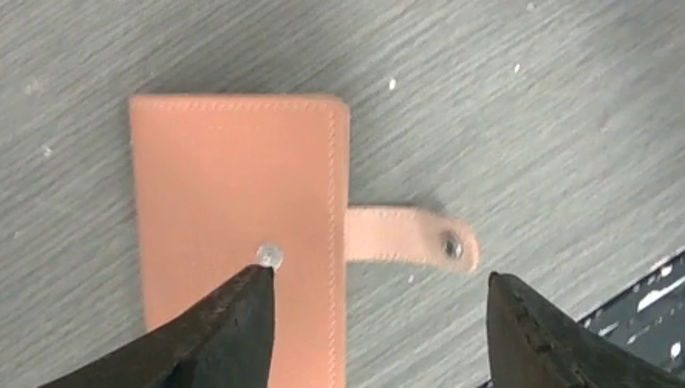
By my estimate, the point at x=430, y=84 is 254 mm from the camera.
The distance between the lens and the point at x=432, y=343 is 274 mm.
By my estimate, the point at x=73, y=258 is 254 mm from the camera.
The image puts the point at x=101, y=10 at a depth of 239 mm.
